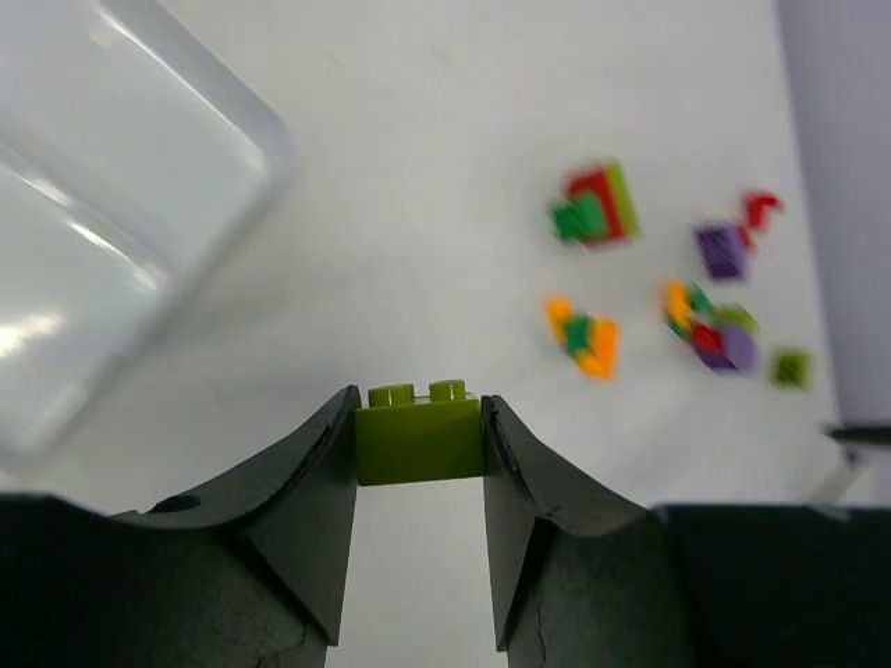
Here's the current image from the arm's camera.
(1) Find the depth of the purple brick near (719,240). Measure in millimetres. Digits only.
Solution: 522
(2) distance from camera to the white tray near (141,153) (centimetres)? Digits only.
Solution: 26.3
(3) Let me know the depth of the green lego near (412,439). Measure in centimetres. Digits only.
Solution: 13.2
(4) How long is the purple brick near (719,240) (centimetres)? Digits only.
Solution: 5.5
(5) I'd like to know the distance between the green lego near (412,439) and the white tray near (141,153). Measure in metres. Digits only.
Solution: 0.223
